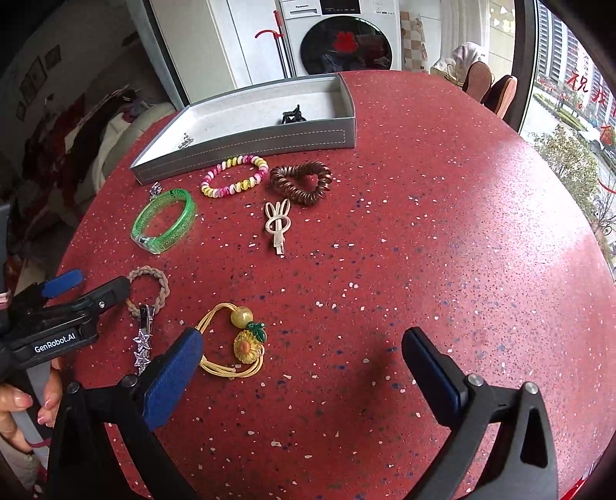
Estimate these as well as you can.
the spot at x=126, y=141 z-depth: 72.4 cm
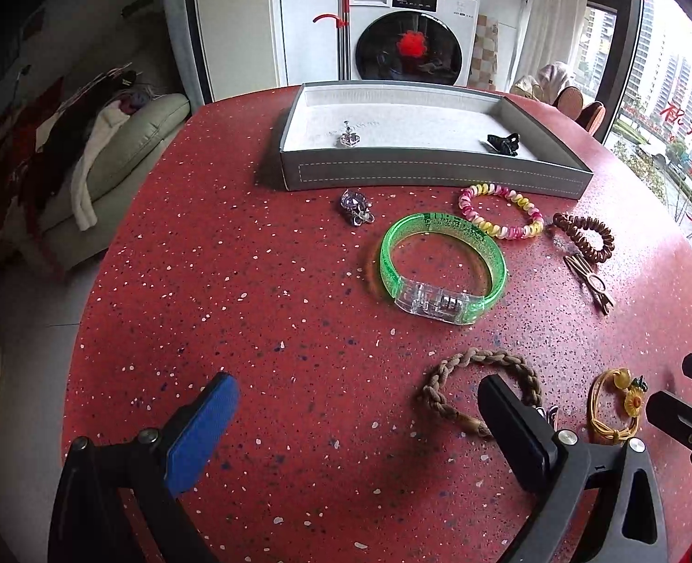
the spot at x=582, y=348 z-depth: 12.7 cm
